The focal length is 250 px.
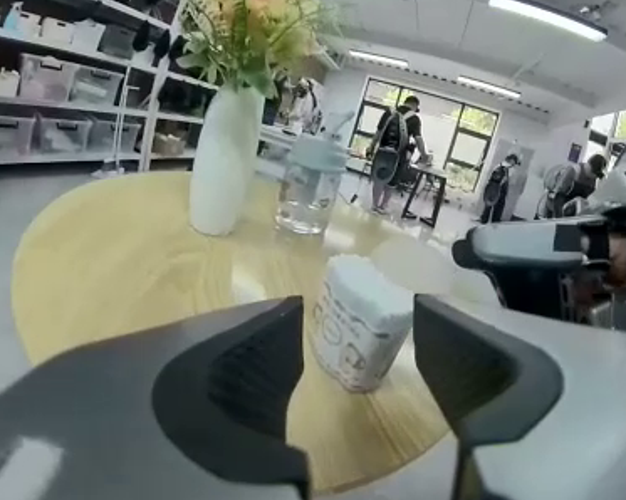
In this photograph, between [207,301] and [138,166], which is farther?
[138,166]

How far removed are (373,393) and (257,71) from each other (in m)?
0.292

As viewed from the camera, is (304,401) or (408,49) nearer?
(304,401)

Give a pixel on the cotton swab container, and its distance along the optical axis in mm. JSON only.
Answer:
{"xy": [359, 324], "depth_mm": 153}

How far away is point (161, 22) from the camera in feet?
5.302

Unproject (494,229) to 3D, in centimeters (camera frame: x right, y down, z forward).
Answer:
(12.2, -0.8, 14.6)

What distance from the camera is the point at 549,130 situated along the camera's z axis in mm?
3620

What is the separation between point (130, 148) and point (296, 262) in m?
2.770

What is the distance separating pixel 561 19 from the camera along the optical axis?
89.5 centimetres

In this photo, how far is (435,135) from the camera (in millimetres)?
4576

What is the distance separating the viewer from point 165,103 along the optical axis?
220.8cm

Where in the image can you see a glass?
[309,185]

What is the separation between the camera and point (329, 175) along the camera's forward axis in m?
0.367

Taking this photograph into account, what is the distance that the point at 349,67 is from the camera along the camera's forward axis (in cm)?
437.1

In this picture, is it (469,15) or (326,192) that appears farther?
(469,15)

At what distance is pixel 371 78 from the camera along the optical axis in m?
4.381

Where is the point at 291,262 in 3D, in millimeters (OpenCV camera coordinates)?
(-26, 15, 318)

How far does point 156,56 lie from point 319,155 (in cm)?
266.7

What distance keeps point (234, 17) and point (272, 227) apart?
11.03 inches
